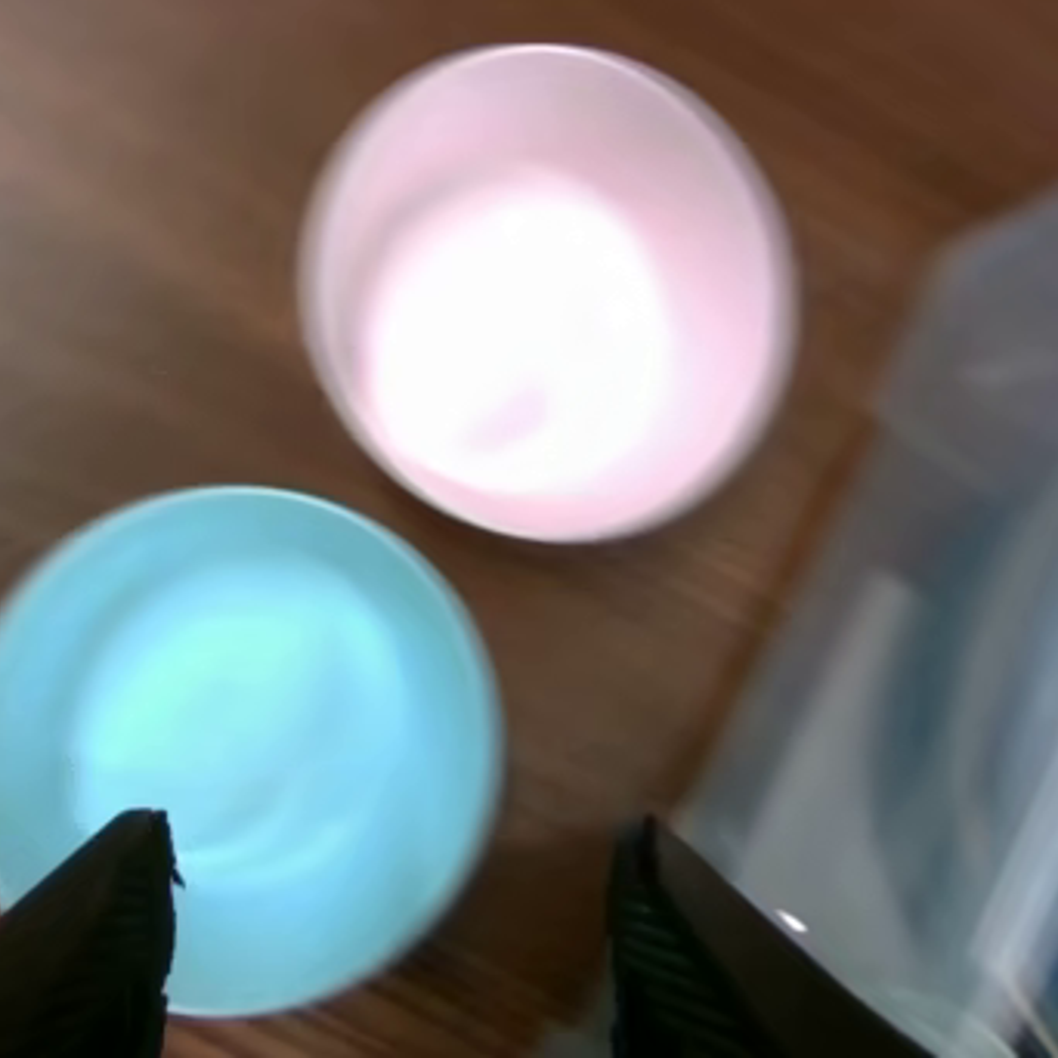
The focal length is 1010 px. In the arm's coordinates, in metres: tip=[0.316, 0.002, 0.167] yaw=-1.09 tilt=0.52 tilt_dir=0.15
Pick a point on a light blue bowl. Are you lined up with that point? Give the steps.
Light blue bowl: at (227, 731)
Spot straight below the gripper: (273, 647)
Gap right in the picture ≈ -0.012 m
Gap up in the picture ≈ -0.022 m
Picture right, in the arm's axes = (cos(yaw), sin(yaw)) = (cos(-1.09), sin(-1.09)) = (0.462, -0.887)
Picture up, in the arm's axes = (-sin(yaw), cos(yaw)) = (0.887, 0.462)
Move = gap right × picture right + gap up × picture up = -0.012 × (0.462, -0.887) + (-0.022) × (0.887, 0.462) = (-0.025, 0.000) m
Goal = tip + move = (0.316, 0.002) + (-0.025, 0.000) = (0.291, 0.002) m
Distance to move = √((-0.025)² + 0.000²) = 0.025 m
Lined up (within 0.02 m)? 0.025 ≥ 0.02, so no
